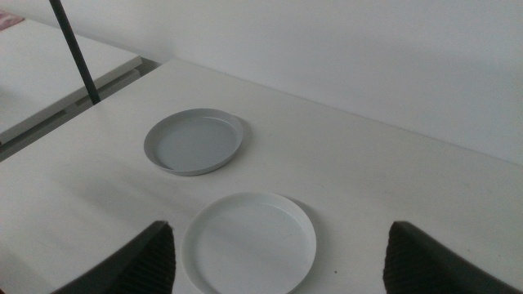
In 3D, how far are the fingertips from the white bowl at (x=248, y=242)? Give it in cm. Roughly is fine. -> 42 cm
